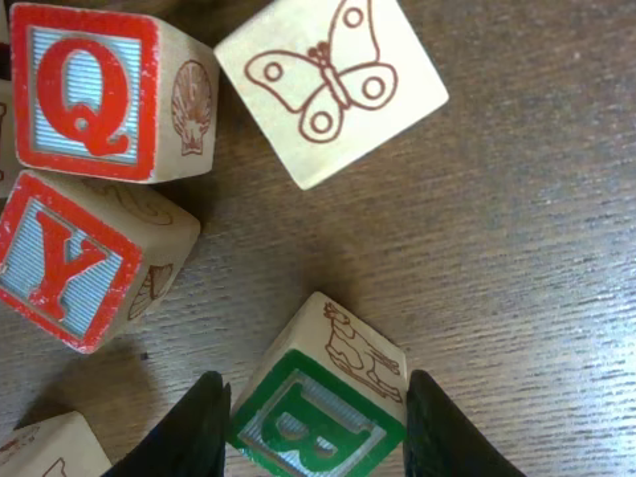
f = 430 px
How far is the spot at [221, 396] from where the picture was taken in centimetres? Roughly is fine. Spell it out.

nine centimetres

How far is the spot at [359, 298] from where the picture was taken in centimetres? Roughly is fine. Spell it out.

twelve centimetres

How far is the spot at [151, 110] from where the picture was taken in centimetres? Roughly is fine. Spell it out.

eight centimetres

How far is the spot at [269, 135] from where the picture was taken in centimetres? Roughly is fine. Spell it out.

eight centimetres

